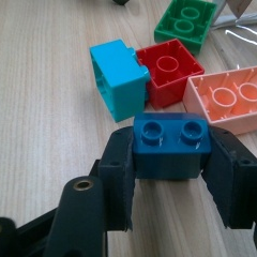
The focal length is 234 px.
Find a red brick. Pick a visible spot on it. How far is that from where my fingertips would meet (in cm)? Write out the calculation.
Where the fingertips would meet: pixel (169, 146), depth ≈ 11.2 cm
Red brick: pixel (168, 70), depth ≈ 14.0 cm
Forward = object depth - fingertip depth = 14.0 - 11.2 = 2.8 cm
Right of the fingertips ≈ 0.2 cm
Down from the fingertips ≈ -4.4 cm
Distance = √(forward² + right² + down²) = √(2.8² + 0.2² + (-4.4)²) = 5.2 cm
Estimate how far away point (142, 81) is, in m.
0.119
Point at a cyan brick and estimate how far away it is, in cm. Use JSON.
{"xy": [119, 80], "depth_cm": 11.3}
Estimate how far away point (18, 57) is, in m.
0.162
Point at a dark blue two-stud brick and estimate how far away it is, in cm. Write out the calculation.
Location: (170, 145)
Edge pixels: (134, 146), (210, 146)
Size in the image = 210 - 134 = 76 px
Actual size ≈ 2.9 cm
Distance from the camera = focal length · actual size / size in the image = 234 · 2.9 / 76 = 8.9 cm
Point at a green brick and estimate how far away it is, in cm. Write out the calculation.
Location: (185, 20)
Edge pixels: (164, 15), (208, 30)
Size in the image = √((208 - 164)² + (30 - 15)²) = 46 px
Actual size ≈ 3.2 cm
Distance from the camera = focal length · actual size / size in the image = 234 · 3.2 / 46 = 16.3 cm
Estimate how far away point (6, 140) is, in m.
0.128
